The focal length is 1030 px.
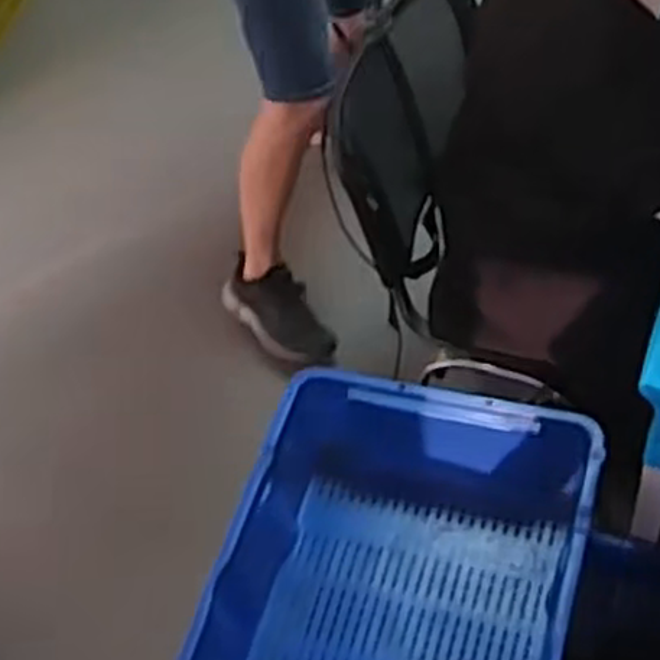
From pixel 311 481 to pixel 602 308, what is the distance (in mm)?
504

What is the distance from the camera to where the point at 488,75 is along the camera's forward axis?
4.711 ft

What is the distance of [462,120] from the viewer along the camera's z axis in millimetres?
1475

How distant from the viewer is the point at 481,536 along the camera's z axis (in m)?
1.43

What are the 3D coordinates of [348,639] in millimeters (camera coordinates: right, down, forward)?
(26, 433, 1404)

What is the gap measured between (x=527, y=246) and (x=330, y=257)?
0.65m

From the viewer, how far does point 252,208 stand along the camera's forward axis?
6.583 feet

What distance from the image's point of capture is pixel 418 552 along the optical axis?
1.44m

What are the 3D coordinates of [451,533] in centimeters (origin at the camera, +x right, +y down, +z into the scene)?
(17.3, 29.3, 144.3)

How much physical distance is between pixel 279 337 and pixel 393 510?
0.77m

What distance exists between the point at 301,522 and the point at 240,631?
18.1 centimetres

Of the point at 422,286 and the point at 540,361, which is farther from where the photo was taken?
the point at 422,286

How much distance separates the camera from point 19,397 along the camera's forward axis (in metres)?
2.23

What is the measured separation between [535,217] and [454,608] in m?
0.57

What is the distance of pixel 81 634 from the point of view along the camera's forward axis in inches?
83.58

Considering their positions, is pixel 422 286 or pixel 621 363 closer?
pixel 621 363

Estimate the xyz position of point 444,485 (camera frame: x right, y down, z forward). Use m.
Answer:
(0.165, 0.227, 1.462)

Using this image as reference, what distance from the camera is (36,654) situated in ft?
6.97

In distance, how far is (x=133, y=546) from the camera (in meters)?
2.15

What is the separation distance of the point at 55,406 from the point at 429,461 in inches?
42.41
